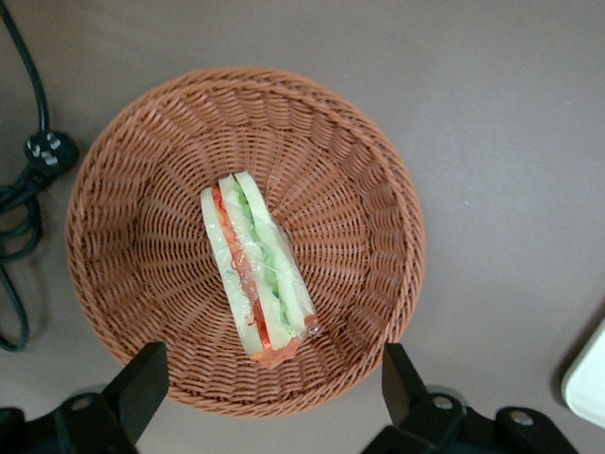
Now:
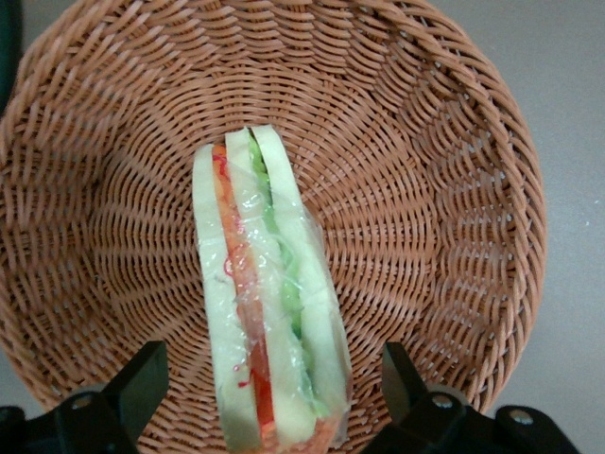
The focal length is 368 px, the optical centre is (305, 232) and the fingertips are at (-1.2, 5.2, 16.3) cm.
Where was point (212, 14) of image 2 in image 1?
[199, 108]
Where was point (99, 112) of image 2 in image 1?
[133, 175]
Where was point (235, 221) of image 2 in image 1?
[233, 237]
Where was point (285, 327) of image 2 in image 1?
[269, 293]
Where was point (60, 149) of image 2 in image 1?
[112, 204]
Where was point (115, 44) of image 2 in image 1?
[141, 135]
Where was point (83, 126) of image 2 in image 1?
[125, 186]
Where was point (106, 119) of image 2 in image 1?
[137, 178]
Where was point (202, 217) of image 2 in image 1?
[213, 236]
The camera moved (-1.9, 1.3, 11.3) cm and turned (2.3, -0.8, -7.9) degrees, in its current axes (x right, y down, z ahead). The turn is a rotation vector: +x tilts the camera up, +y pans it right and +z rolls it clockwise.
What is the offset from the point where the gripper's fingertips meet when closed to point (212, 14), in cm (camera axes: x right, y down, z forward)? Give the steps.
Match in image 1: (199, 108)
Lens distortion: small
With the camera's turn undone = (199, 108) rotated by (-2.3, 0.8, 7.9) degrees = (223, 112)
Shift in y = 112 - 14 = 98 px
Pixels from centre = 112 - 232 = -120 px
Depth = (focal length * move down - pixels from centre * move ahead) / shift = (368 * 1.3 - (-120) * 11.3) / 98 = (478.4 - (-1356)) / 98 = 1834.4 / 98 = 18.7 cm
Right of the camera = (x - centre x) * depth / focal length = (212 - 305) * 18.7 / 368 = -4.7 cm
Down from the camera = (y - centre y) * depth / focal length = (14 - 232) * 18.7 / 368 = -11.1 cm
From the fingertips = (right, down, depth) - fingertips = (-4.7, -11.1, 18.7) - (-1.2, 5.2, 16.3) = (-3.5, -16.3, 2.4) cm
If I closed now, would that point be between the fingertips? no
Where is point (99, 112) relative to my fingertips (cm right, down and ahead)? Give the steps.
Match in image 1: (133, 175)
Lens distortion: small
With the camera's turn undone = (133, 175) rotated by (-2.3, 0.8, 7.9) degrees = (149, 168)
Shift in y = 168 - 112 = 56 px
Pixels from centre = 168 - 232 = -64 px
Depth = (focal length * move down - pixels from centre * move ahead) / shift = (368 * 1.3 - (-64) * 11.3) / 56 = (478.4 - (-723.2)) / 56 = 1201.6 / 56 = 21.5 cm
Right of the camera = (x - centre x) * depth / focal length = (99 - 305) * 21.5 / 368 = -12.0 cm
Down from the camera = (y - centre y) * depth / focal length = (112 - 232) * 21.5 / 368 = -7.0 cm
From the fingertips = (right, down, depth) - fingertips = (-12.0, -7.0, 21.5) - (-1.2, 5.2, 16.3) = (-10.8, -12.2, 5.2) cm
If I closed now, would that point be between the fingertips? no
